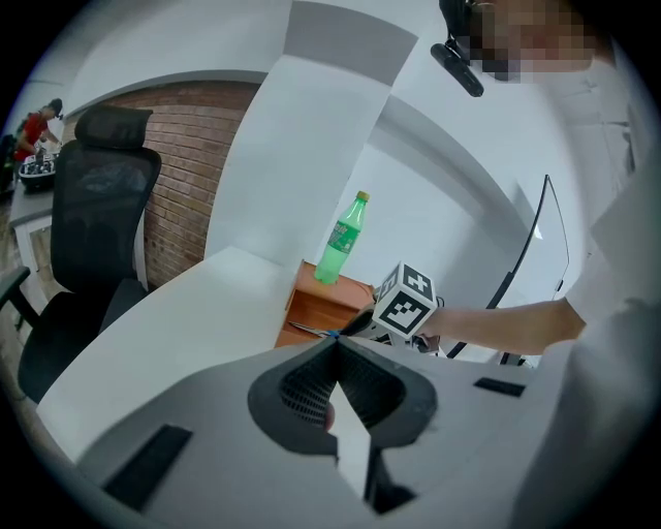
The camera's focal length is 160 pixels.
Straight-line distance, the box at pixel column 310, row 310 to point column 289, row 250 (inches)?
9.0 inches or so.
I want to know how far point column 308, row 360 is from point column 355, row 286. (Unit: inches)
That's roughly 15.4 inches.
Is the box at pixel column 310, row 310 less than 31 inches from the camera? Yes or no?
yes
Could you work out the distance between point column 235, row 152 and point column 191, row 281 (inches)?
Best guess: 16.3 inches.
